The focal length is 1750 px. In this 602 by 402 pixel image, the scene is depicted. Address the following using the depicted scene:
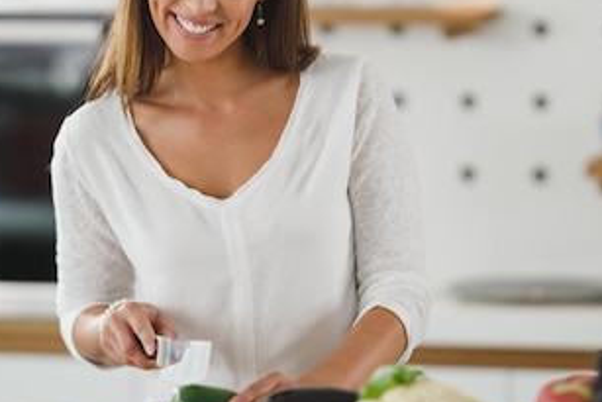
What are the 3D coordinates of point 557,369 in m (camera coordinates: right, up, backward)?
(0.53, -0.35, -3.60)

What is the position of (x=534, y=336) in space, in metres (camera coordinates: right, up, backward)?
(0.48, -0.28, -3.61)

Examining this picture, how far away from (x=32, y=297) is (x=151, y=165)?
1.36 m

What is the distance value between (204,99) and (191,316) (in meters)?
0.32

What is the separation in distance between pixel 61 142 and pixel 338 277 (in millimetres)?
438

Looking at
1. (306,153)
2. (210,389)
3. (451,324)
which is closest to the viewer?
(210,389)

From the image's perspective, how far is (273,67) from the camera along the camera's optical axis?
2.56 m

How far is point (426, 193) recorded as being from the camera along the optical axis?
4.08 metres

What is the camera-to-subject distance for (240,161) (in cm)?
249

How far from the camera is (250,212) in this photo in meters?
2.44

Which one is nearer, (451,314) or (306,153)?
(306,153)

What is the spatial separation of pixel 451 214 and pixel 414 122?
0.23m

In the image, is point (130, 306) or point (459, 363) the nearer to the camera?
point (130, 306)

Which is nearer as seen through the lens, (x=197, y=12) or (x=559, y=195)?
(x=197, y=12)

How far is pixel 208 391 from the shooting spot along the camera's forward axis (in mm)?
2063

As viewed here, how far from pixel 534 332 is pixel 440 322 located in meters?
0.19

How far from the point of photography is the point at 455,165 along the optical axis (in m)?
4.05

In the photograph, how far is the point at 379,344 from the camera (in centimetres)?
234

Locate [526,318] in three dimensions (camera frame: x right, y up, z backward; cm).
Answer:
(47, -24, -361)

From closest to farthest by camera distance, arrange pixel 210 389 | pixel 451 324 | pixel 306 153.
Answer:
pixel 210 389 → pixel 306 153 → pixel 451 324

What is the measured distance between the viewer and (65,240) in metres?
2.51

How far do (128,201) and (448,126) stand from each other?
1.70 m

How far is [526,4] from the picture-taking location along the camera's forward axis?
3997 millimetres
